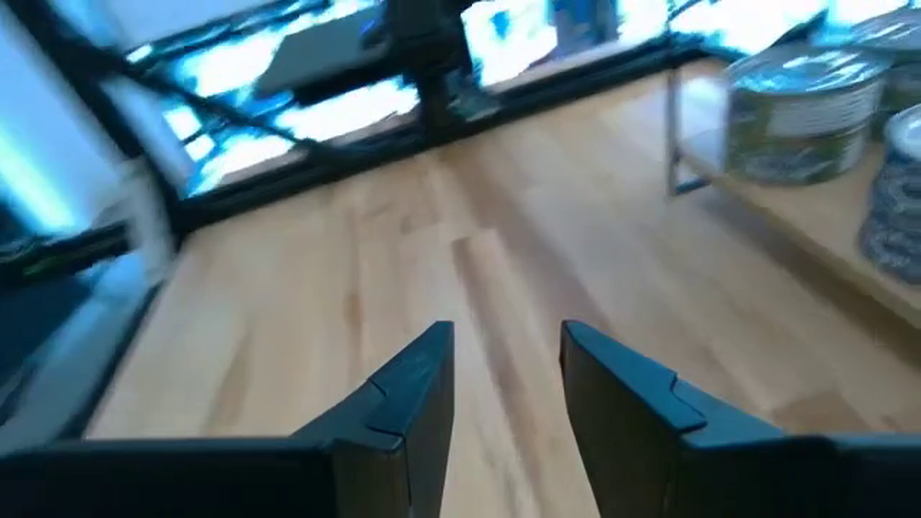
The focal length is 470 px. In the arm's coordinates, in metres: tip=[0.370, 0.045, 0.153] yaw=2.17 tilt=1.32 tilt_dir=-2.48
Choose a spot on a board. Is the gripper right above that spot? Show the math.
Board: pixel (806, 216)
Spot straight below the gripper: below the picture
Error right in the picture ≈ 0.175 m
Error up in the picture ≈ 0.173 m
Picture right, in the arm's axes = (cos(yaw), sin(yaw)) = (cos(2.17), sin(2.17)) = (-0.564, 0.826)
Picture up, in the arm's axes = (-sin(yaw), cos(yaw)) = (-0.826, -0.564)
Move = error right · picture right + error up · picture up = 0.175 · (-0.564, 0.826) + 0.173 · (-0.826, -0.564) = (-0.242, 0.047) m
Goal = tip + move = (0.370, 0.045) + (-0.242, 0.047) = (0.128, 0.092) m
Distance to move = √((-0.242)² + 0.047²) = 0.247 m
Lined up (within 0.02 m)? 0.247 ≥ 0.02, so no
